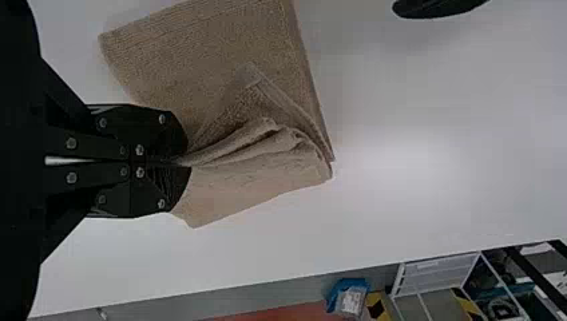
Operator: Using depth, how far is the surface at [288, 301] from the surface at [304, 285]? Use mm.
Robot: 202 mm.
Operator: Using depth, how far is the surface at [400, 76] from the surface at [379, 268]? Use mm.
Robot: 1930 mm.
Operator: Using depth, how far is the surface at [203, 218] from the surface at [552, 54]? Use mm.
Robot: 457 mm.
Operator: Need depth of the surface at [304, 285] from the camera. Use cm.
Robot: 196.8 cm.
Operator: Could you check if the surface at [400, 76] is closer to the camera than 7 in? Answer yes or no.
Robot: No.
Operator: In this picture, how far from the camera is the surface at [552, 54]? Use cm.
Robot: 33.0 cm.
